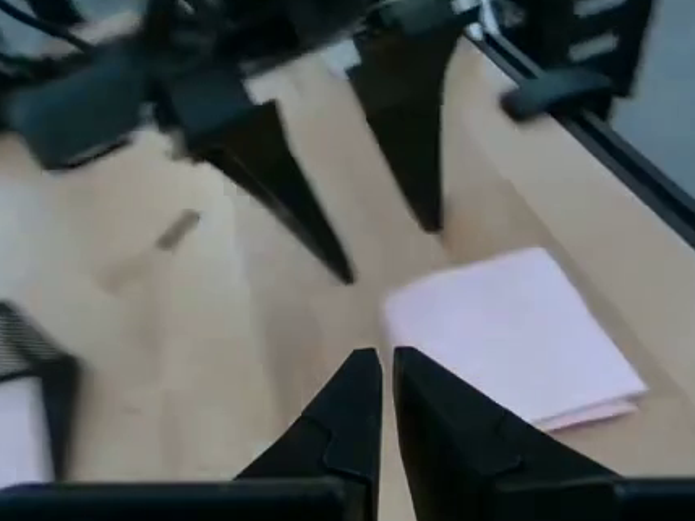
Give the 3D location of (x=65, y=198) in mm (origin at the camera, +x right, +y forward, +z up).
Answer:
(-186, 339, 41)

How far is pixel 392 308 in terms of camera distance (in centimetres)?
22.4

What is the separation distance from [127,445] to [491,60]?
29.8cm

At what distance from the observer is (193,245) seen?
281 millimetres

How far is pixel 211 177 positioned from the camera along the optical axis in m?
0.318

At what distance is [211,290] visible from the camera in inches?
10.07

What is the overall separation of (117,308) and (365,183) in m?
0.144

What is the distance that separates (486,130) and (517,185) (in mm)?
48

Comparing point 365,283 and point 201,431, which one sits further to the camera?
point 365,283

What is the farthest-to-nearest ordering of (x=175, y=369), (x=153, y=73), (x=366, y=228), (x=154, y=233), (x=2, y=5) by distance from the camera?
1. (x=2, y=5)
2. (x=154, y=233)
3. (x=366, y=228)
4. (x=175, y=369)
5. (x=153, y=73)

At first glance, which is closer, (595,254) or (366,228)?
(595,254)

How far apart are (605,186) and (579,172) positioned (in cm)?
1.5

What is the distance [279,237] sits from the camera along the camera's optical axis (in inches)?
10.62

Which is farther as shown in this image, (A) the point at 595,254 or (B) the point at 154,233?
(B) the point at 154,233

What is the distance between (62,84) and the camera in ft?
0.429

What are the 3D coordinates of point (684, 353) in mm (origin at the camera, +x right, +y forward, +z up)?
(118, 186, -33)

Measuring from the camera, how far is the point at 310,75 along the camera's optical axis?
14.59 inches

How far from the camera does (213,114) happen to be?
5.88 inches

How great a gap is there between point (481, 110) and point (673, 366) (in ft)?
0.571

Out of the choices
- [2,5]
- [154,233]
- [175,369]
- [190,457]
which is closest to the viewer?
[190,457]

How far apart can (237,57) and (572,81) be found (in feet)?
0.656

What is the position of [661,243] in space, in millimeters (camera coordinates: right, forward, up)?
(129, 218, 7)

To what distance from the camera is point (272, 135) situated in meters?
0.167
